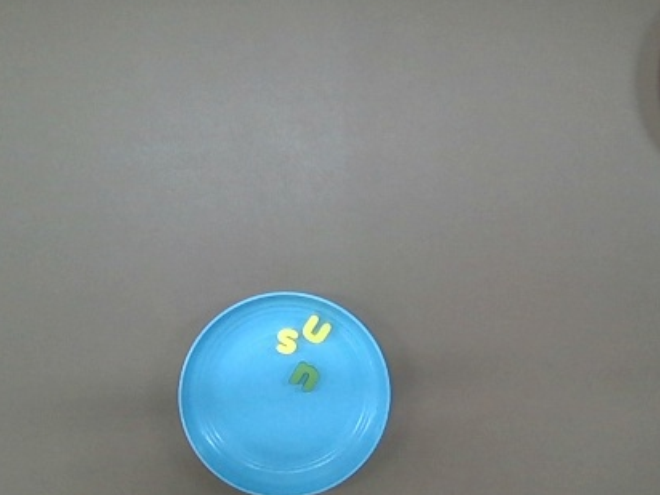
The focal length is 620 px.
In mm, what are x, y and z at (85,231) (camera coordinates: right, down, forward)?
(-228, -14, 582)

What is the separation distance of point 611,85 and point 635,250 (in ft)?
0.541

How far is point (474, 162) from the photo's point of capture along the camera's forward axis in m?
0.608

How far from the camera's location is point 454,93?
0.605 m

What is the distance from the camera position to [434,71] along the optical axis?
0.603m

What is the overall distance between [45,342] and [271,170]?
0.268 metres

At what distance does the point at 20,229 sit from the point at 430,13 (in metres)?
0.435

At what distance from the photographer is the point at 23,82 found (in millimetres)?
576

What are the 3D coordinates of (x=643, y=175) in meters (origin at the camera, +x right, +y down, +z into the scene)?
(0.313, -0.072, 0.620)

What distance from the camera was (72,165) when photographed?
1.903 ft

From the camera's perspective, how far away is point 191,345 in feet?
1.939

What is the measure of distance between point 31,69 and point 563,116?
503 mm

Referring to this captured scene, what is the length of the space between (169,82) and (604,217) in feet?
1.448

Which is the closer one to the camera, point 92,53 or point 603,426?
point 92,53

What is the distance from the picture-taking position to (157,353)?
23.17 inches

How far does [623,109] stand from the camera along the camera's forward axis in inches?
24.31

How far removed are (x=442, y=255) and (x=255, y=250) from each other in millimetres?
182

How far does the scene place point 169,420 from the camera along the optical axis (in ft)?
1.937

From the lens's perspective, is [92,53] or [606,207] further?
[606,207]

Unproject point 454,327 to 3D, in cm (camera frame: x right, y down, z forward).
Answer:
(12.3, 8.0, 60.9)
